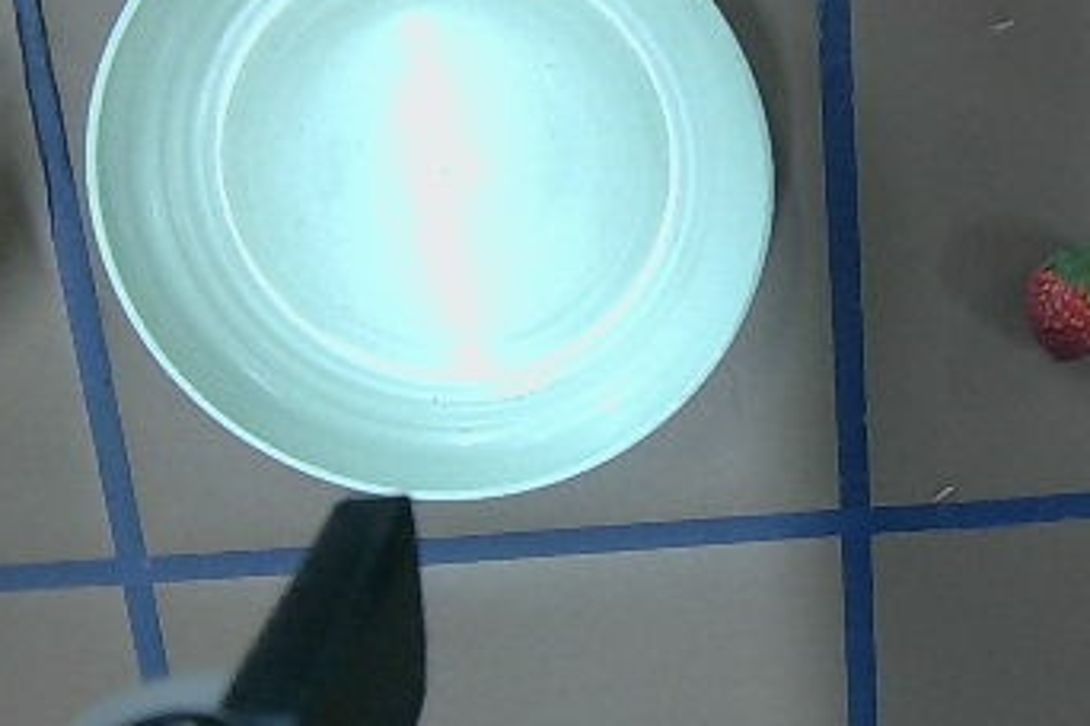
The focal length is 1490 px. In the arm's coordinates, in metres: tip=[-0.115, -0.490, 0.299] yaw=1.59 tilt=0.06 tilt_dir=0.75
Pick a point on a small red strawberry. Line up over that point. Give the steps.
Small red strawberry: pixel (1075, 291)
Where the gripper would land: (778, 43)
Error right in the picture ~ 0.088 m
Error up in the picture ~ -0.074 m
Picture right, in the arm's axes = (cos(yaw), sin(yaw)) = (cos(1.59), sin(1.59)) = (-0.019, 1.000)
Picture up, in the arm's axes = (-sin(yaw), cos(yaw)) = (-1.000, -0.019)
Move = error right * picture right + error up * picture up = 0.088 * (-0.019, 1.000) + (-0.074) * (-1.000, -0.019) = (0.072, 0.089) m
Goal = tip + move = (-0.115, -0.490) + (0.072, 0.089) = (-0.043, -0.401) m
Distance to move = sqrt(0.072**2 + 0.089**2) = 0.114 m
Lined up already (within 0.02 m)? 0.114 >= 0.02, so no
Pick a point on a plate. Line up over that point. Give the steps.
Plate: pixel (431, 173)
Where the gripper would land: (778, 43)
Error right in the picture ~ -0.105 m
Error up in the picture ~ -0.037 m
Picture right, in the arm's axes = (cos(yaw), sin(yaw)) = (cos(1.59), sin(1.59)) = (-0.019, 1.000)
Picture up, in the arm's axes = (-sin(yaw), cos(yaw)) = (-1.000, -0.019)
Move = error right * picture right + error up * picture up = -0.105 * (-0.019, 1.000) + (-0.037) * (-1.000, -0.019) = (0.039, -0.104) m
Goal = tip + move = (-0.115, -0.490) + (0.039, -0.104) = (-0.076, -0.594) m
Distance to move = sqrt(0.039**2 + (-0.104)**2) = 0.111 m
Lined up already (within 0.02 m)? 0.111 >= 0.02, so no
